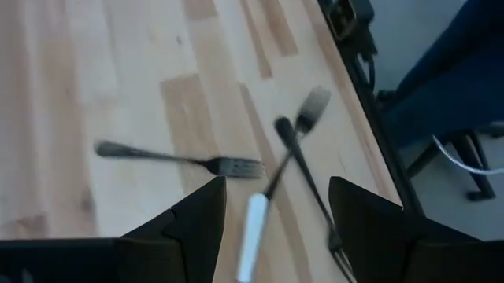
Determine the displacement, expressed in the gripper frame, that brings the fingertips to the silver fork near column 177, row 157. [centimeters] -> Left by 9.4 cm; down by 5.2 cm; forward by 15.7 cm.
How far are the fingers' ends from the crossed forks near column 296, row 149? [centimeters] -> 18.6 cm.
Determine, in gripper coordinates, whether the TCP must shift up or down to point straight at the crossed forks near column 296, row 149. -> Down.
